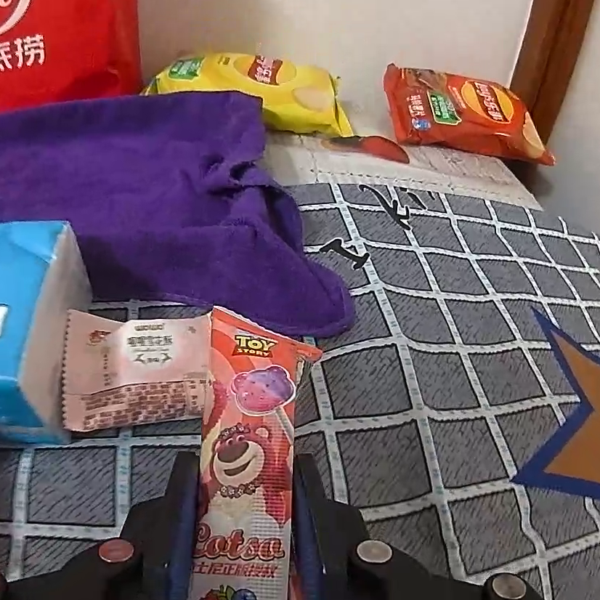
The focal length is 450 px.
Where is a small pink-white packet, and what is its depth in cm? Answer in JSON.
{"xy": [134, 375], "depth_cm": 17.4}
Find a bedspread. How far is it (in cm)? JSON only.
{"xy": [454, 367], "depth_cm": 20.5}
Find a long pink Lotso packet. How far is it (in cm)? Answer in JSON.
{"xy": [243, 513], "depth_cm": 10.1}
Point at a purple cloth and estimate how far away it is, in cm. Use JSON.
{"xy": [91, 192], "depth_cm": 28.1}
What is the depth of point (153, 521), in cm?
9.0
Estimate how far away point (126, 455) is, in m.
0.173
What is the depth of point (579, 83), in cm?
34.6
